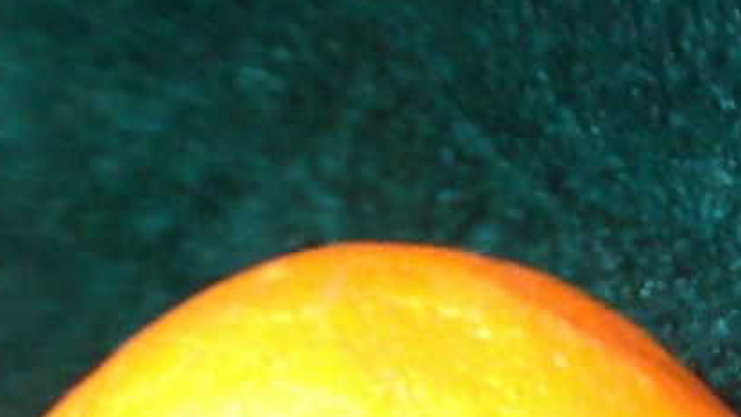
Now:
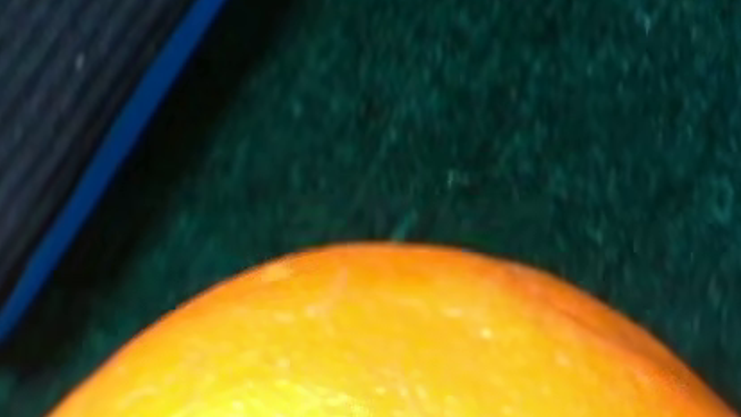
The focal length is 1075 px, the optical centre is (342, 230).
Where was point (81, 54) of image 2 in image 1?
out of view
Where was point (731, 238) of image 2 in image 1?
out of view
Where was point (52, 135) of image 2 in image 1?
out of view
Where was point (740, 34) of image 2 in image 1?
out of view
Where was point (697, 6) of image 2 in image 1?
out of view
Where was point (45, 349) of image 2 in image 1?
out of view
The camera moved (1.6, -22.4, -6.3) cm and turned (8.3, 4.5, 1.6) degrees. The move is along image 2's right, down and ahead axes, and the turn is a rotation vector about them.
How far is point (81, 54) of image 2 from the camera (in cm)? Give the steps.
Match in image 1: out of view, so can't triangulate
Estimated depth ≈ 16.3 cm
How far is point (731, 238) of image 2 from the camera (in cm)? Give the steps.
Match in image 1: out of view, so can't triangulate
Estimated depth ≈ 18.1 cm
